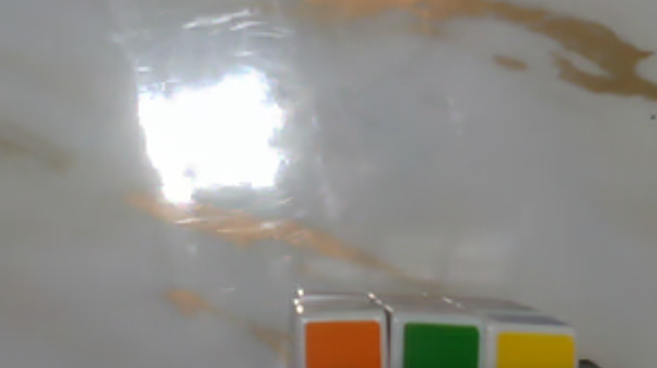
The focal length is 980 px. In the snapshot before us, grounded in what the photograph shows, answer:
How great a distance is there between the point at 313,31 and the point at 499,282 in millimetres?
84

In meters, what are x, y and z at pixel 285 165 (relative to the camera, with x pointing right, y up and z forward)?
(-0.012, 0.005, 0.263)

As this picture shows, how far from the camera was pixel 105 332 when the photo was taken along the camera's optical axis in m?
0.257

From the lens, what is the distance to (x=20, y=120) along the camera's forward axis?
261 mm

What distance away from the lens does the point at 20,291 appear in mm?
257

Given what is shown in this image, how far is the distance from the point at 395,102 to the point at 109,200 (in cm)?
8.2

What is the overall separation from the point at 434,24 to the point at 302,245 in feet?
0.230

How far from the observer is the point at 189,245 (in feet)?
0.853

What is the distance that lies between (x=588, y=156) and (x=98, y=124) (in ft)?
0.432

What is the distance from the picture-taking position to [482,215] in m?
0.264

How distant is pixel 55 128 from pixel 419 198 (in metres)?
0.100

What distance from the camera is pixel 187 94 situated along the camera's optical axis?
264mm

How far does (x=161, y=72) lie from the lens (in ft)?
0.867

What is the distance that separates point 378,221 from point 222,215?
0.137 ft

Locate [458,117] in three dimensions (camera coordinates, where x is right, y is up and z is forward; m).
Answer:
(0.035, 0.018, 0.266)

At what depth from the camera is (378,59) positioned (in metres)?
0.267

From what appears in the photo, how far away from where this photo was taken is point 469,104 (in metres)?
0.267

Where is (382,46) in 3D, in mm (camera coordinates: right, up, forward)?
(15, 37, 267)
